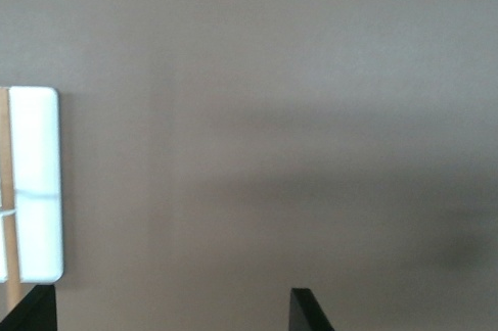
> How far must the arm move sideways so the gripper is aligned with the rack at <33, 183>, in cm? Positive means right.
-18.9
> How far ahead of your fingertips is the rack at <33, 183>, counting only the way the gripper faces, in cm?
31.2
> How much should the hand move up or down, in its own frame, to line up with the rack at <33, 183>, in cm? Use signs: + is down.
-0.8
